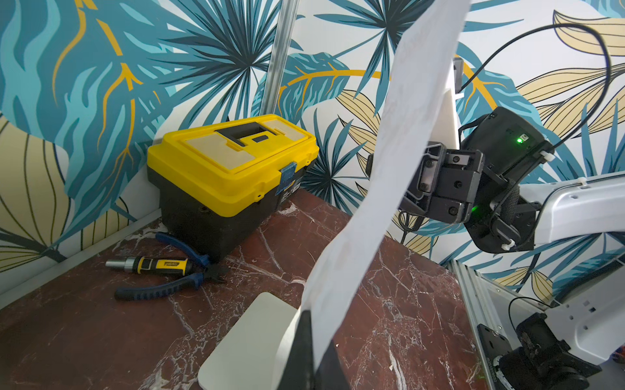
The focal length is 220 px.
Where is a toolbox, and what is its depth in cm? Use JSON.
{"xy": [224, 171], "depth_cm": 33.0}
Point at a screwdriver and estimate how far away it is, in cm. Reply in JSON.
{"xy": [140, 264], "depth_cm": 33.8}
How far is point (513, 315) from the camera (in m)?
0.59
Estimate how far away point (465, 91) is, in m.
0.52
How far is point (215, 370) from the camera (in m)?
0.29
